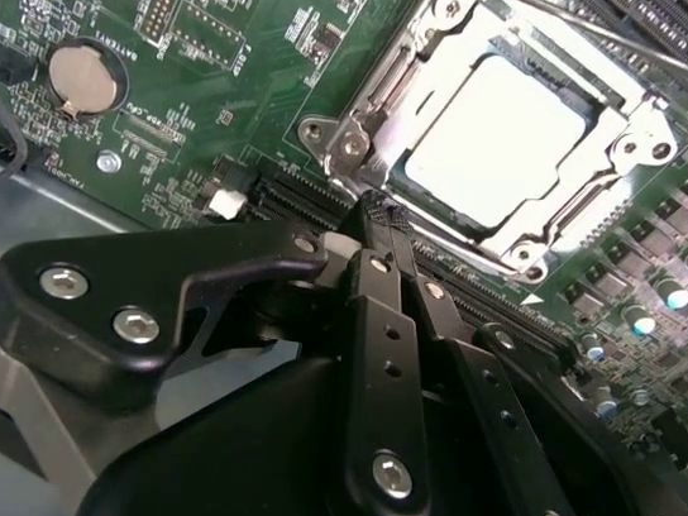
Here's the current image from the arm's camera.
> Can you tell me whether the cpu cover located at (627, 147) or the surface at (75, 330) is closer to the camera? Return JSON.
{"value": "surface at (75, 330)"}
> Range to the thin locking lever located at (592, 28), in cm? Return JSON.
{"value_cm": 13.8}
> Depth estimate for the surface at (344, 305), please. Use cm. Return JSON.
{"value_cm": 10.4}
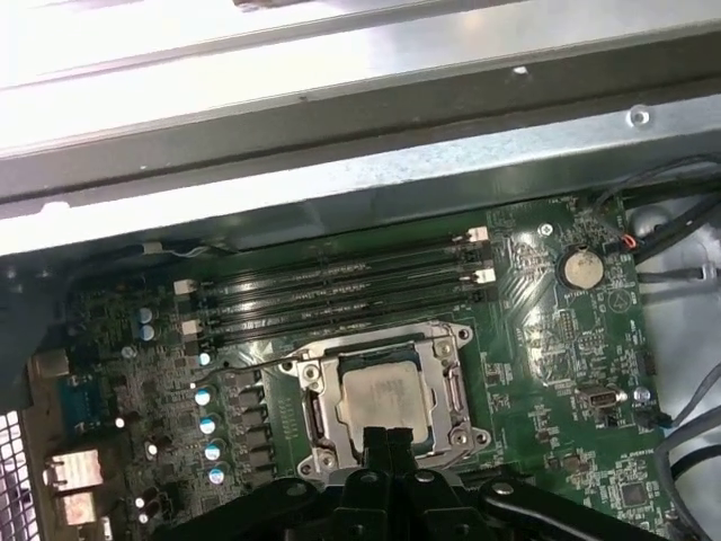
> Can you tell me whether the surface at (491, 524) or the cpu located at (385, 404) is closer to the camera? Return JSON.
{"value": "surface at (491, 524)"}
> Range to the surface at (88, 19), in cm? Return JSON.
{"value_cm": 26.0}
> Depth estimate for the surface at (116, 339), please. Use cm. Return JSON.
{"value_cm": 23.6}
